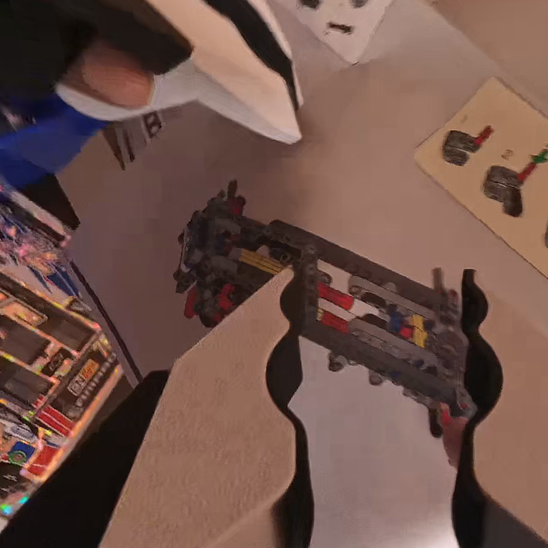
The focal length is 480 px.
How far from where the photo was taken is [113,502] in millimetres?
74

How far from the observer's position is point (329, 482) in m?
0.177

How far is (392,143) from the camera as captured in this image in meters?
0.193

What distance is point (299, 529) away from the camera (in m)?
0.073

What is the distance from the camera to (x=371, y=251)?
0.613 feet

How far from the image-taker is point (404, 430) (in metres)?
0.167

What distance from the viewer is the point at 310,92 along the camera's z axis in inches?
8.37

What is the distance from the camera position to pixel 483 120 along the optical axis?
179 millimetres

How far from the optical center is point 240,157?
0.725ft
